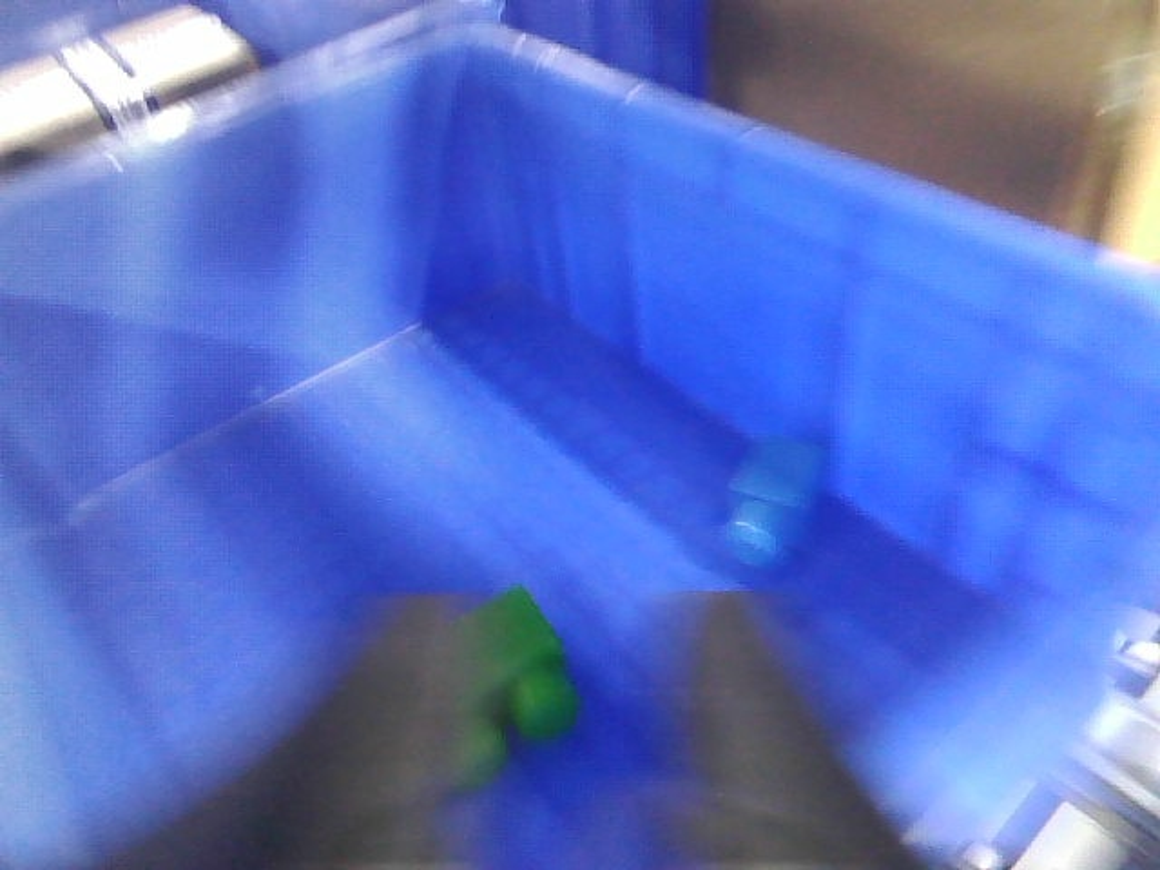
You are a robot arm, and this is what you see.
Q: How long is the block, as best you can tell? Report lengths in mm.
A: 59 millimeters.
Q: will need to grip the block, how wide is it
Report lengths in mm.
A: 36 millimeters.
Q: Camera-to-block range? Report lengths in mm.
A: 388 millimeters.
Q: From where this photo was taken, how far away is the bin? Report lengths in mm.
A: 388 millimeters.
